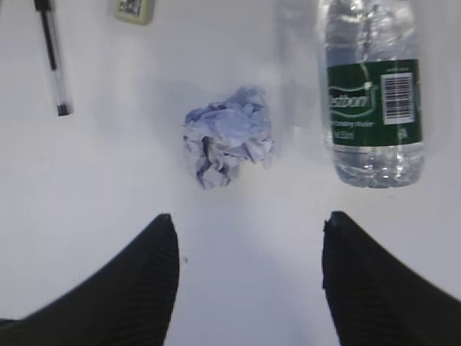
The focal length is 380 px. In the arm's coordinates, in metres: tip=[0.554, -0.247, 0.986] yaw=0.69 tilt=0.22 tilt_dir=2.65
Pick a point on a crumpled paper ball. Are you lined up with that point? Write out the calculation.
Crumpled paper ball: pixel (228, 135)
Going straight down, the gripper lands at: (261, 137)
Gap right in the picture ≈ -0.021 m
Gap up in the picture ≈ 0.004 m
Picture right, in the arm's axes = (cos(yaw), sin(yaw)) = (cos(0.69), sin(0.69)) = (0.771, 0.637)
Picture up, in the arm's axes = (-sin(yaw), cos(yaw)) = (-0.637, 0.771)
Move = gap right × picture right + gap up × picture up = -0.021 × (0.771, 0.637) + 0.004 × (-0.637, 0.771) = (-0.019, -0.010) m
Goal = tip + move = (0.554, -0.247) + (-0.019, -0.010) = (0.535, -0.257) m
Length of the move = √((-0.019)² + (-0.010)²) = 0.021 m
Lined up (within 0.02 m)? 0.021 ≥ 0.02, so no
